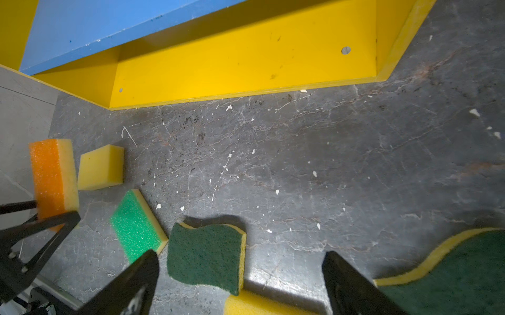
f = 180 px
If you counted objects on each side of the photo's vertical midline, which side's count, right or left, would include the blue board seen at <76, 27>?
Left
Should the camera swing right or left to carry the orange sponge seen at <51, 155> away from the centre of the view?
Right
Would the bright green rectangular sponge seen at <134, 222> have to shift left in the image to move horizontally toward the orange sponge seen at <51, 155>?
Yes
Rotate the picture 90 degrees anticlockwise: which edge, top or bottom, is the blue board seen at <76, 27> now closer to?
Bottom
